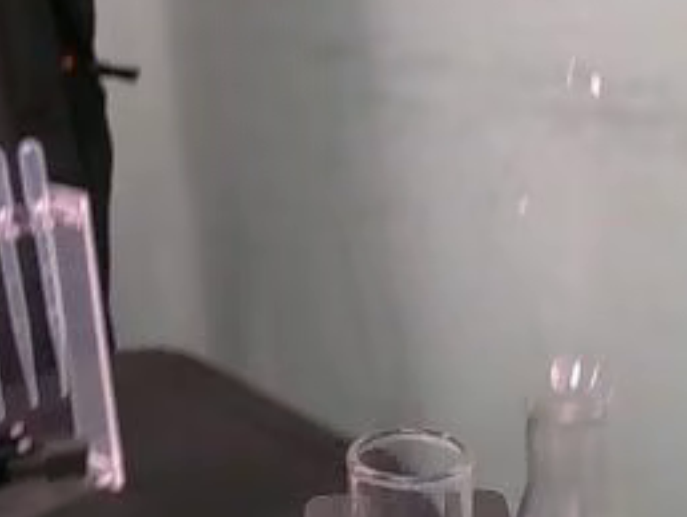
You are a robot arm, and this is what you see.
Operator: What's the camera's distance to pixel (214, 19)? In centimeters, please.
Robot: 121.6 cm.
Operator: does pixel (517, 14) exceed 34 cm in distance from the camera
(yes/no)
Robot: Yes.
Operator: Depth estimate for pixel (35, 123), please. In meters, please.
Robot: 0.942 m.
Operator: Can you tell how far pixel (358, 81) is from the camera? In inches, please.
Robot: 40.8 in.
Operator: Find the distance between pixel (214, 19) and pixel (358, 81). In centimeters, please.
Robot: 26.6 cm.
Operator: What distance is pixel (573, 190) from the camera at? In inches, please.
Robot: 33.6 in.
